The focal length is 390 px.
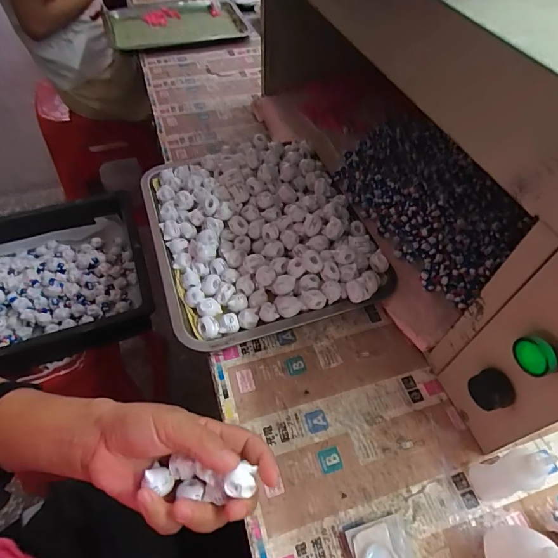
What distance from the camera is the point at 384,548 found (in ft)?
0.995

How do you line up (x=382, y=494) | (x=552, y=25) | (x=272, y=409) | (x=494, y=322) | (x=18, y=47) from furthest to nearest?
(x=18, y=47) → (x=272, y=409) → (x=382, y=494) → (x=494, y=322) → (x=552, y=25)

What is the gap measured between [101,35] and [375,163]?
110.9cm

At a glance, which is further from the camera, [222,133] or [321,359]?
[222,133]

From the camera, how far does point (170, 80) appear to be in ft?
2.787

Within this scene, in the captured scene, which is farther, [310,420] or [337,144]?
[337,144]

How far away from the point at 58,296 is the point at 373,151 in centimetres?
62.0

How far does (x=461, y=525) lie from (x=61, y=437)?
1.101 ft

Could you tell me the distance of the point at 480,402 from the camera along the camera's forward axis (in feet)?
1.028

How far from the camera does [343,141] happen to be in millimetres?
659

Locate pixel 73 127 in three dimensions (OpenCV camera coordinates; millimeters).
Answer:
(-714, -527, 1341)

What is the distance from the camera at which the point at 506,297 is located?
0.284 m

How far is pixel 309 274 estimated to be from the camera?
0.434m

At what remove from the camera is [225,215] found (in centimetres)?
48.0

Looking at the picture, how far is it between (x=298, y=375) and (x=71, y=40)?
129.6 cm

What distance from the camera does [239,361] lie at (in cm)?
40.7

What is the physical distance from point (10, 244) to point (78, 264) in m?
0.184

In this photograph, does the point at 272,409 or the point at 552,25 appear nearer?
the point at 552,25

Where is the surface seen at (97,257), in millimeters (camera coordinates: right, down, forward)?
(-377, -44, 803)

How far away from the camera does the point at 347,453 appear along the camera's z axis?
356 millimetres

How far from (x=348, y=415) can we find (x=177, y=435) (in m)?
0.178

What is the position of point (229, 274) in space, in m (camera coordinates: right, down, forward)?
(-0.058, -0.006, 0.448)

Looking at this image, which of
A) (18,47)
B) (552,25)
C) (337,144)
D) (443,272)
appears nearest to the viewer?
(552,25)
